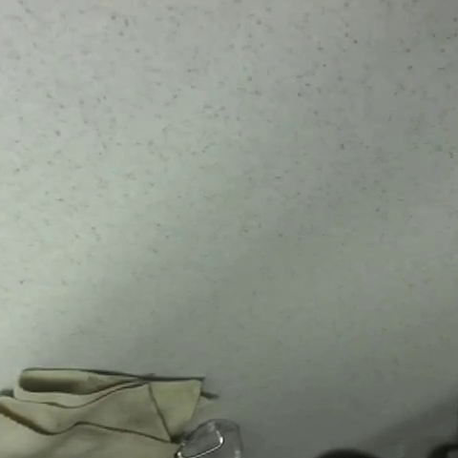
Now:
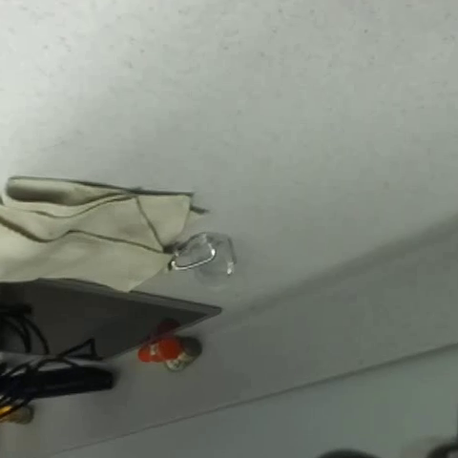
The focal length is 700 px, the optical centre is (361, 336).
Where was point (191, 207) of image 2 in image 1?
[201, 392]
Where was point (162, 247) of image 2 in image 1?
[170, 437]
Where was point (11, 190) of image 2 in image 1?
[24, 381]
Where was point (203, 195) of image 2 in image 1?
[214, 379]
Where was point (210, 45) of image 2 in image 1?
[232, 229]
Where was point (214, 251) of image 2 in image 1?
[222, 438]
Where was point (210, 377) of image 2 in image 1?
out of view
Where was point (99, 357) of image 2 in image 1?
out of view
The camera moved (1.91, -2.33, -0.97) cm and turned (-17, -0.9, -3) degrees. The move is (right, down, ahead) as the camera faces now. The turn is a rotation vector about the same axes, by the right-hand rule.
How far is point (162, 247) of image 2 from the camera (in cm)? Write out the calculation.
Same point in image 1: (170, 437)
Lens distortion: small
Corrected for the turn = (170, 437) rotated by (17, 0.9, 3) degrees = (182, 218)
Parallax in y = 218 - 247 = -29 px
Pixels from centre = 218 - 336 = -118 px
Depth = (focal length × move down - pixels from centre × move ahead) / parallax = (700 × (-2.33) - (-118) × (-0.97)) / (-29) = (-1631 - 114.46) / (-29) = -1745.46 / (-29) = 60.2 cm
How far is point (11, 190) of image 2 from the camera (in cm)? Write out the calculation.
Same point in image 1: (24, 381)
Lens distortion: small
Corrected for the turn = (24, 381) rotated by (17, 0.9, 3) degrees = (32, 153)
Parallax in y = 153 - 190 = -37 px
Pixels from centre = 153 - 336 = -183 px
Depth = (focal length × move down - pixels from centre × move ahead) / parallax = (700 × (-2.33) - (-183) × (-0.97)) / (-37) = (-1631 - 177.51) / (-37) = -1808.51 / (-37) = 48.9 cm
